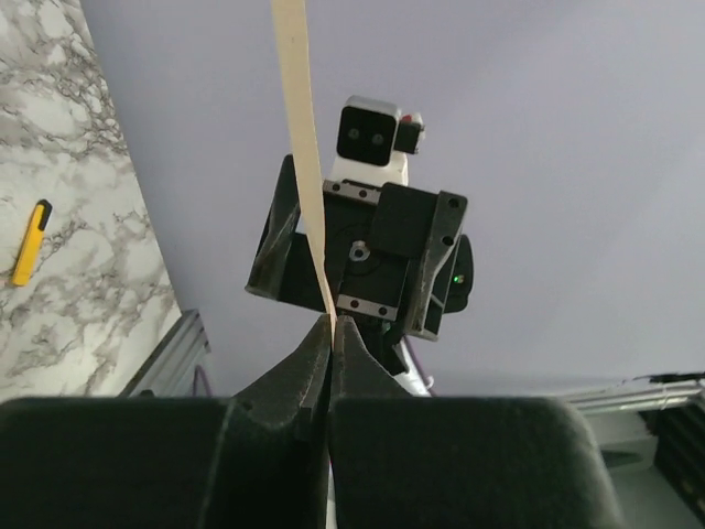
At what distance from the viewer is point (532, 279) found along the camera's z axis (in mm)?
738

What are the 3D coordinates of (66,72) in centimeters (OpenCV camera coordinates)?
(-35.2, -24.0, 51.8)

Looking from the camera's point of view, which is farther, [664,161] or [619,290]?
[619,290]

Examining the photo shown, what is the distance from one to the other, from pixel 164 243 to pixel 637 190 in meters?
0.77

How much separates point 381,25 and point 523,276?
45.3 centimetres

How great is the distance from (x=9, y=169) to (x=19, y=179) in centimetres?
1.2

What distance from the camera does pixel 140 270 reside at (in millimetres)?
626

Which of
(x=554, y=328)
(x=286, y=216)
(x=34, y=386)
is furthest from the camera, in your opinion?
(x=554, y=328)

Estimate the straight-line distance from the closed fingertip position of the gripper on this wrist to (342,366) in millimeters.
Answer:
53

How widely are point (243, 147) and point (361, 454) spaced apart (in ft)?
2.25

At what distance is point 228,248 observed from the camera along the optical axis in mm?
725

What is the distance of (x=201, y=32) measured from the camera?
0.60 metres

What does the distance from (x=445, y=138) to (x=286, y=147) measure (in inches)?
9.52

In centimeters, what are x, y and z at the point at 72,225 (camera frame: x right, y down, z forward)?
(-32.6, -5.1, 49.1)

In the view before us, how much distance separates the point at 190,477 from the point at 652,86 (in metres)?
0.79

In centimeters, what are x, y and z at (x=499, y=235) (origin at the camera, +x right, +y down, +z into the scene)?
(23.5, -5.7, 70.9)

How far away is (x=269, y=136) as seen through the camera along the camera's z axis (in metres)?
0.66

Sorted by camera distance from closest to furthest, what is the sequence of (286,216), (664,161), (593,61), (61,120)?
(286,216) < (61,120) < (593,61) < (664,161)

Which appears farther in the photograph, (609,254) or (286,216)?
(609,254)

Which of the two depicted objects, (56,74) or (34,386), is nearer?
(34,386)

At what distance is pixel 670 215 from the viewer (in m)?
0.69

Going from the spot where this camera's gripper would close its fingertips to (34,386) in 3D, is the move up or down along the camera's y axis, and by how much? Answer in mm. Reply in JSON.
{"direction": "down", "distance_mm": 93}

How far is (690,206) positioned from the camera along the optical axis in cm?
68.9

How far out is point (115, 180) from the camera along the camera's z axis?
589 mm

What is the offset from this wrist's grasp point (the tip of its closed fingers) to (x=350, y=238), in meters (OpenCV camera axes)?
(0.003, -0.041, 0.156)

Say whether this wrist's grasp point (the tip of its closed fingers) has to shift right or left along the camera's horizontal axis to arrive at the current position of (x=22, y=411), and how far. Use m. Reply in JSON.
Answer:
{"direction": "left", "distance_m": 0.019}

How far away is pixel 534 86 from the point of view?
62.0 cm
